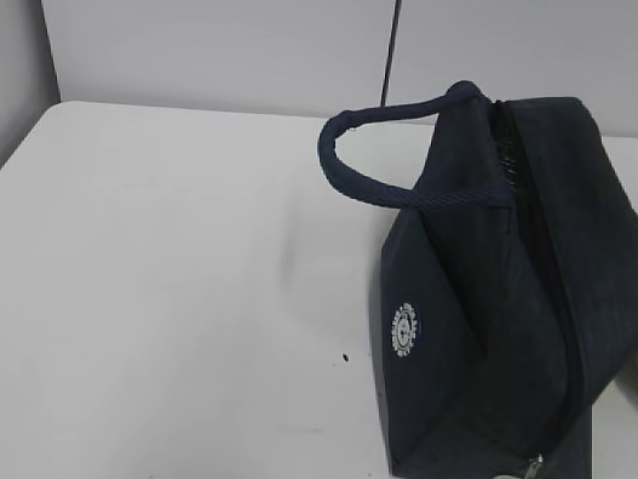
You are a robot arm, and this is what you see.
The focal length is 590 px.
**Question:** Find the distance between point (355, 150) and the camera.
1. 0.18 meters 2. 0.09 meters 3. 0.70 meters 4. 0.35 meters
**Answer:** 3

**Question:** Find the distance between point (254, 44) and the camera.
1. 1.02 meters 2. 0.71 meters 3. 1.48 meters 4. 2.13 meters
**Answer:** 2

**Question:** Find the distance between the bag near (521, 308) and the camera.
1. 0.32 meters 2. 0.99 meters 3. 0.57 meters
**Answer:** 1

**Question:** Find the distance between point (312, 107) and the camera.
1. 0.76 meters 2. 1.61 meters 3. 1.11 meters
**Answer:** 1

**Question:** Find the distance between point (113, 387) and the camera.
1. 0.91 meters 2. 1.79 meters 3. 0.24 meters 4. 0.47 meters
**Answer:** 4

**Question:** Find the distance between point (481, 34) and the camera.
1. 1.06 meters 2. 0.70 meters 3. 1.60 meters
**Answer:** 2

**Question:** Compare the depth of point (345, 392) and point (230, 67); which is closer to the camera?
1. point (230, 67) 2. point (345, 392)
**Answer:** 2

